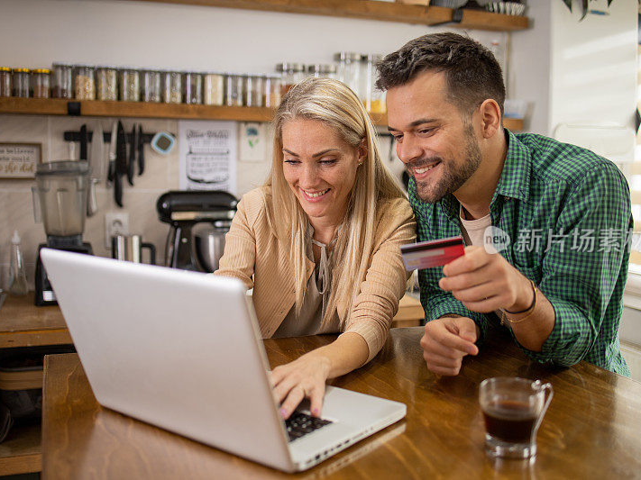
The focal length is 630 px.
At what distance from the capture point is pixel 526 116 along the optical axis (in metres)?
3.13

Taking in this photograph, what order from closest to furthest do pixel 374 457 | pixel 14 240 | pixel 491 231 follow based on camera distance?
pixel 374 457 → pixel 491 231 → pixel 14 240

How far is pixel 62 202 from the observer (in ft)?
7.97

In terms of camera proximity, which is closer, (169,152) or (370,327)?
(370,327)

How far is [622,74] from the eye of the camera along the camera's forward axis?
9.64ft

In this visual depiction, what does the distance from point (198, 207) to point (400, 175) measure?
1042 millimetres

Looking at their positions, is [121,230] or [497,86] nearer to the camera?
[497,86]

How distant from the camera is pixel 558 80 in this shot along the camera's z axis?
9.64 ft

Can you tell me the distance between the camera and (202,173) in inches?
111

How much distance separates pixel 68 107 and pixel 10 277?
2.41 ft

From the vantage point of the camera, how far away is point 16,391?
2293mm

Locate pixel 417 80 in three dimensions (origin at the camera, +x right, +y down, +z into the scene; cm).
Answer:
(21, -35, 138)

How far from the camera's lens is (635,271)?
261 centimetres

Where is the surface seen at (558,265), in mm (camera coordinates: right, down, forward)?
(490, 52, 1291)

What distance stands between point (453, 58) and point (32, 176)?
6.31 feet

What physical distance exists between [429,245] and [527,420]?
285 mm

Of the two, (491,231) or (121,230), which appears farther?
(121,230)

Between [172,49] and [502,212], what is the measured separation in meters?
1.82

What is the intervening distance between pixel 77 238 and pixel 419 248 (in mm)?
1857

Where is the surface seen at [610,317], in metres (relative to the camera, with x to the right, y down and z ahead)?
(0.67, 0.18, 1.46)

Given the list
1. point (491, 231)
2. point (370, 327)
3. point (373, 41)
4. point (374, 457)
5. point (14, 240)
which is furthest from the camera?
point (373, 41)

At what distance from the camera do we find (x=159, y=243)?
2.78 meters

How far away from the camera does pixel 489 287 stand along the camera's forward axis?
99 cm
